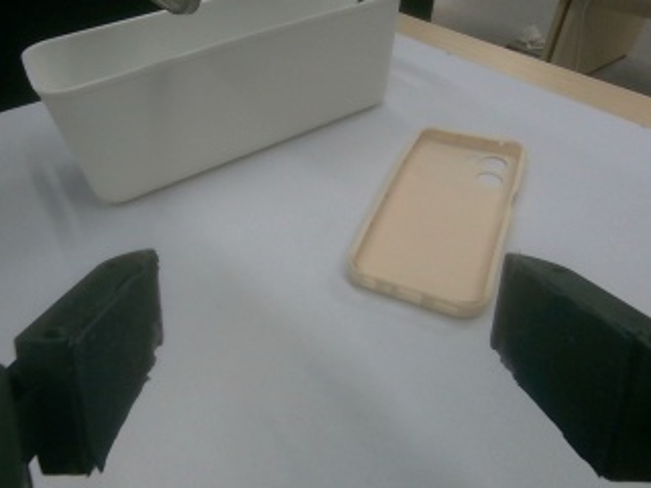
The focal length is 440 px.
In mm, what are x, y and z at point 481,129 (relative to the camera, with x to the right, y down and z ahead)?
(127, -95, 376)

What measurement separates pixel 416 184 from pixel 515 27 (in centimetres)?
235.2

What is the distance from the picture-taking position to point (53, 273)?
10.62 inches

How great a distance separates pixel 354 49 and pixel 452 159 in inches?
4.50

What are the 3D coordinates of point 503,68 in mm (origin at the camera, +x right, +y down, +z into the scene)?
(194, -193, 501)

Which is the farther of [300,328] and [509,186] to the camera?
[509,186]

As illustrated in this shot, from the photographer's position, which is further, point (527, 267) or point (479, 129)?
point (479, 129)

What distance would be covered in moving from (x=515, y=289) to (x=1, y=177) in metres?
0.401

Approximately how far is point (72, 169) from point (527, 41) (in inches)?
90.13

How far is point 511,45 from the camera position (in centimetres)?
210.8

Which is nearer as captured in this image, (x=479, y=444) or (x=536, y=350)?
(x=536, y=350)

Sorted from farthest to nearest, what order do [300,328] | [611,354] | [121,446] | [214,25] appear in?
[214,25]
[300,328]
[121,446]
[611,354]

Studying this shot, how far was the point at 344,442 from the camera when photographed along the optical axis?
0.653ft

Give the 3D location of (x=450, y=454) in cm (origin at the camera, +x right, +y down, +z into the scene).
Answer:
(5.4, 9.1, 19.6)

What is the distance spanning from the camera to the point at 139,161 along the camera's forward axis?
0.298 m

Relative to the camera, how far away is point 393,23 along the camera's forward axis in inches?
13.95

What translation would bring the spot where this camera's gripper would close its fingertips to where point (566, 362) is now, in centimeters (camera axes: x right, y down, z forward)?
(4.3, 1.4, -3.2)

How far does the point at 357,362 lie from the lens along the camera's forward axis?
22.6cm

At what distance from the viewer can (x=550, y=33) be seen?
164.8 centimetres

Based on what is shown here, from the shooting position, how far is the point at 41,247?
0.939 ft

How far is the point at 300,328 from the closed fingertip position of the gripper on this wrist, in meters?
0.135

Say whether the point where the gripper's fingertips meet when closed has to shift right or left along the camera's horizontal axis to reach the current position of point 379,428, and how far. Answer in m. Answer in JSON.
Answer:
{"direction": "right", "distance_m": 0.025}

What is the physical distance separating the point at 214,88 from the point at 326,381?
0.676 feet

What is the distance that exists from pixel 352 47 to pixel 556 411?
0.319 m

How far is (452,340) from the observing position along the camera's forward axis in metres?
0.236

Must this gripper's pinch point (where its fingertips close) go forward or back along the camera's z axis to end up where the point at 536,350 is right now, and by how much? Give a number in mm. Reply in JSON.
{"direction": "back", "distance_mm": 25}

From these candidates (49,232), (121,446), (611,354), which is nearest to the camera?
(611,354)
